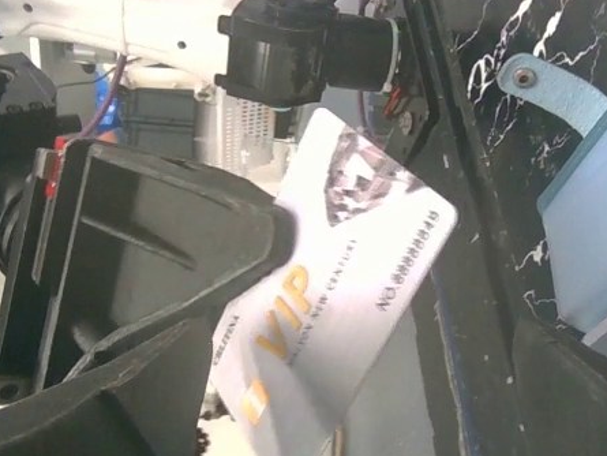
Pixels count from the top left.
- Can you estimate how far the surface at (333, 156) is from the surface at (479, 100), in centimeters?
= 26.4
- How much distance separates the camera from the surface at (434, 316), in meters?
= 0.423
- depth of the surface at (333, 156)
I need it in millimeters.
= 143
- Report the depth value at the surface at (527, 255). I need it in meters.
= 0.310
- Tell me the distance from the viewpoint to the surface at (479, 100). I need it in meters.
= 0.375
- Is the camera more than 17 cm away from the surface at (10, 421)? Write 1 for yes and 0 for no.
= 0
